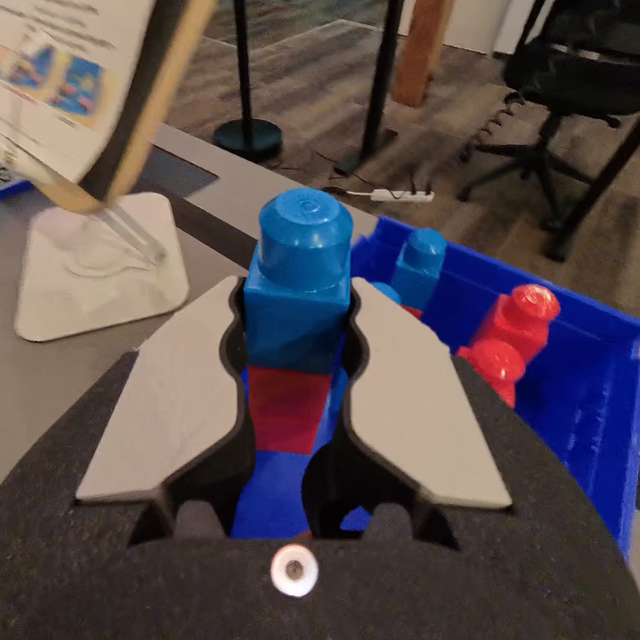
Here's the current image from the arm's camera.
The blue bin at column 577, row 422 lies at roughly 28 centimetres from the camera.
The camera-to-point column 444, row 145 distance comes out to 219 centimetres.
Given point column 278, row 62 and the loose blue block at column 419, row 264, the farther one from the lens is point column 278, row 62.
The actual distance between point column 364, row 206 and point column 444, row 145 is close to 82 centimetres.
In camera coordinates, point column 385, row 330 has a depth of 10 centimetres.
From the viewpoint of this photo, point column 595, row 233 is 176 centimetres away.
